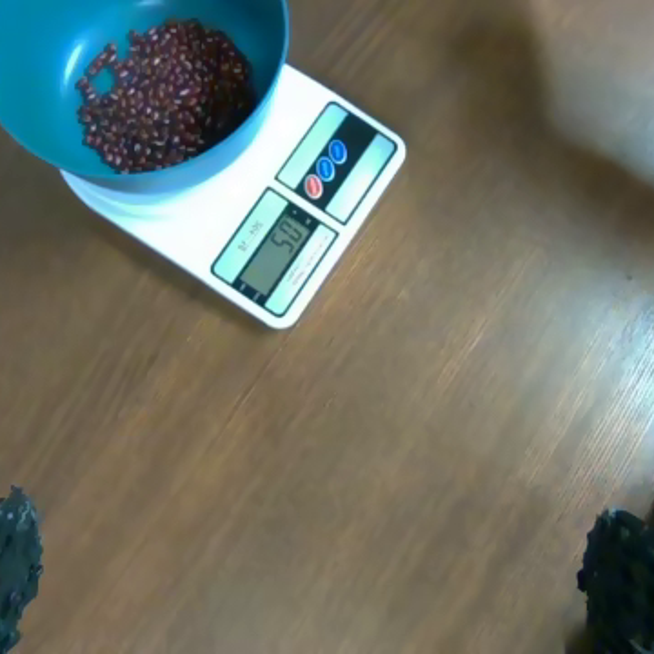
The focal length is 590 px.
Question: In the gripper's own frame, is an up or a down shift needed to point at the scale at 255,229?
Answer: It's down.

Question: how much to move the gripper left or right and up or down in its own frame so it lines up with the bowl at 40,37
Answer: It's 6.6 inches to the left and 2.9 inches up in the gripper's frame.

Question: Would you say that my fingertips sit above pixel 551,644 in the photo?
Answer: Yes.

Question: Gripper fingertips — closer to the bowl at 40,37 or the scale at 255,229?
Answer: It's the scale.

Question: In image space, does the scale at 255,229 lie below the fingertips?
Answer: No.

